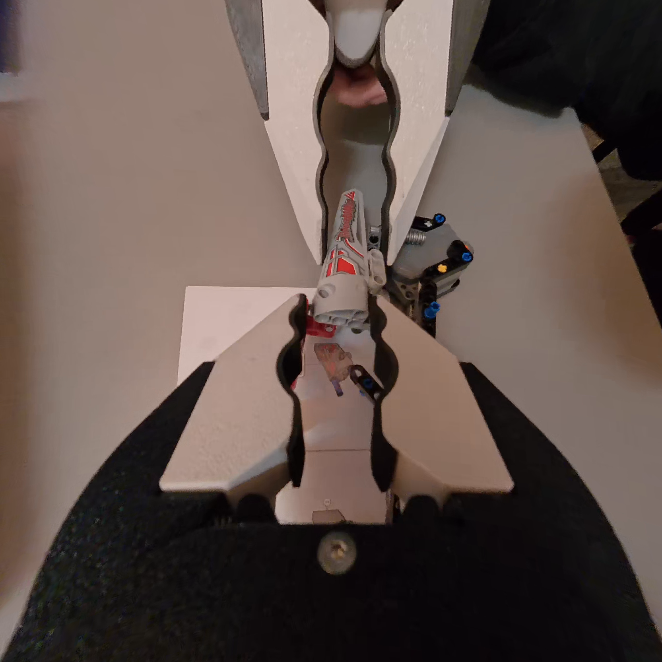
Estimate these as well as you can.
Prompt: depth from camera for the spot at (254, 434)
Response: 2.9 in

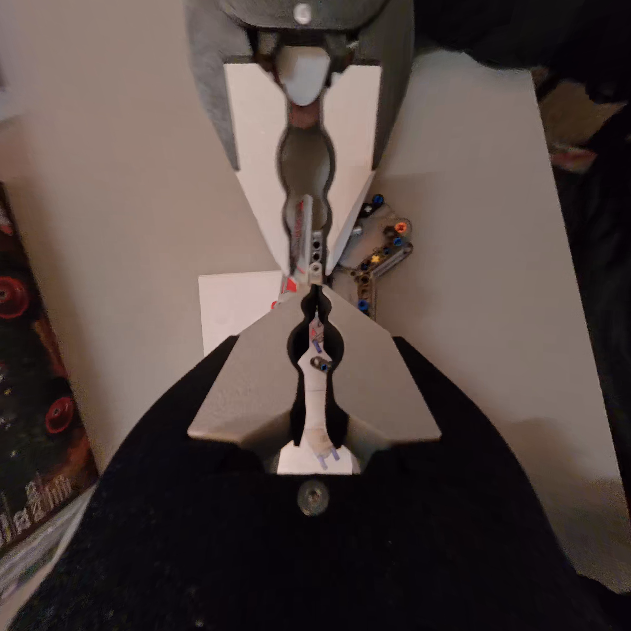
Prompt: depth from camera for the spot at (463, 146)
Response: 8.1 in

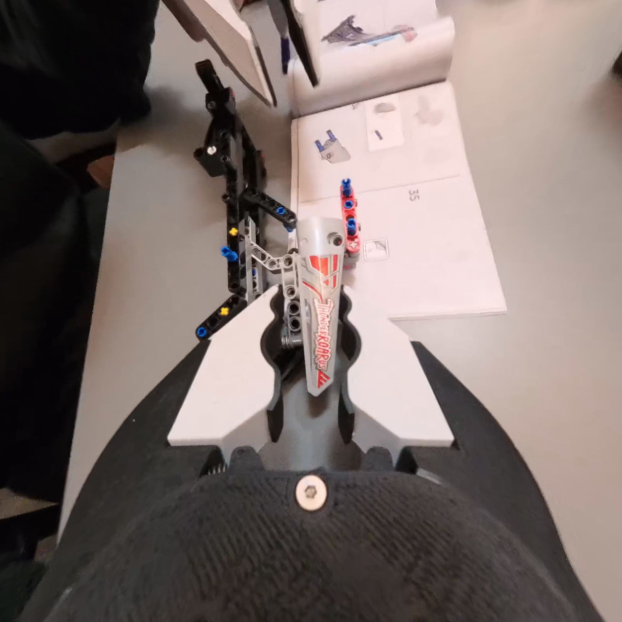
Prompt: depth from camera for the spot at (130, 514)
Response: 2.0 in

